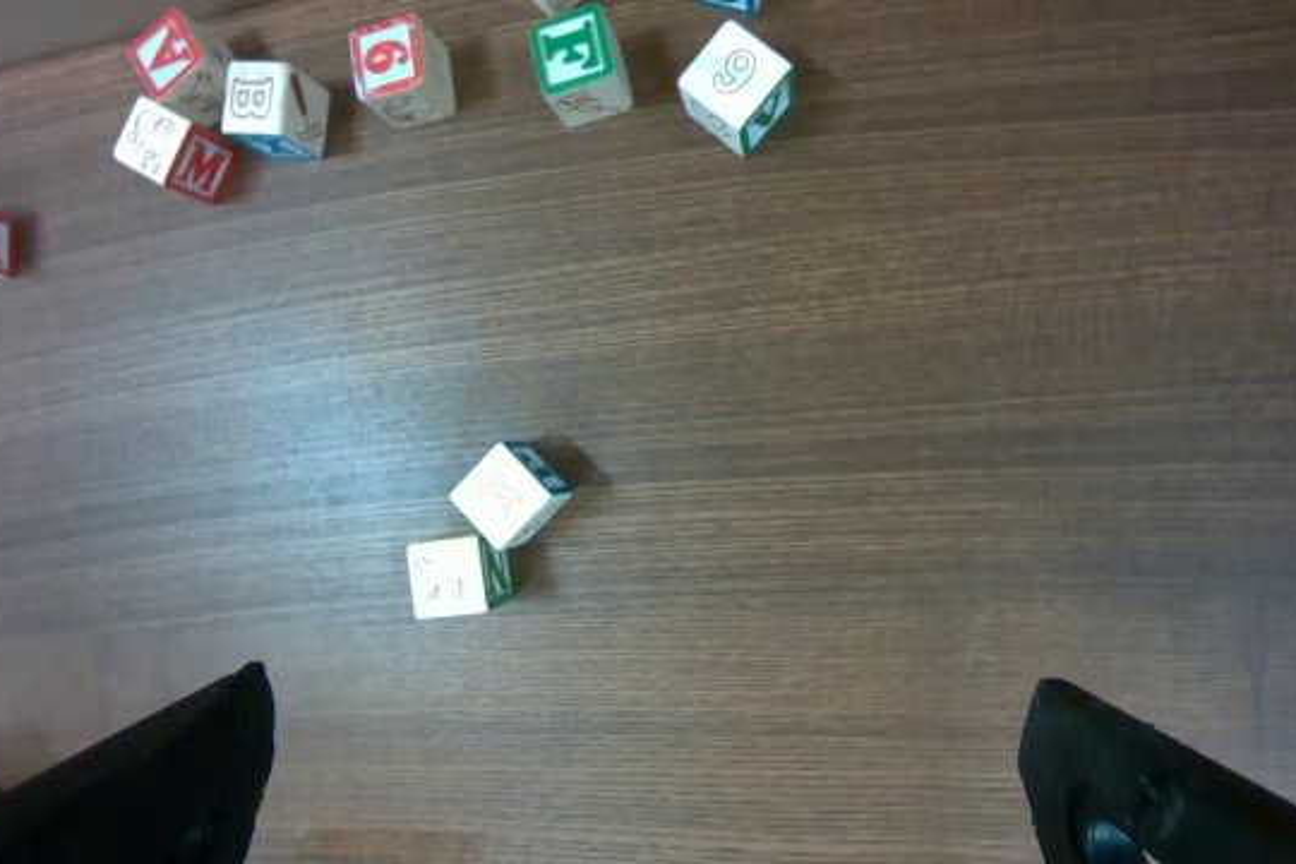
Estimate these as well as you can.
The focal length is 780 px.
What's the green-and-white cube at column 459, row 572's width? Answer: 0.037 m
